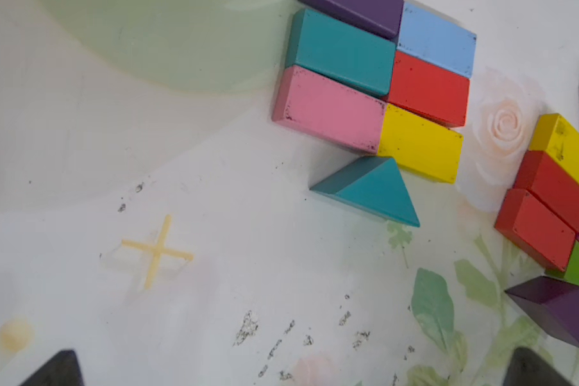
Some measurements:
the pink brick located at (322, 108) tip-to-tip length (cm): 6.2
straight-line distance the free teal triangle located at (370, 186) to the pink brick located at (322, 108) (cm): 4.5
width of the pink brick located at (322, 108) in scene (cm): 3.0
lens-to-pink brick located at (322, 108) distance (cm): 22.8
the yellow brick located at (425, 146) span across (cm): 3.1
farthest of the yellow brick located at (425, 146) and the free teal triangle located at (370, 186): yellow brick
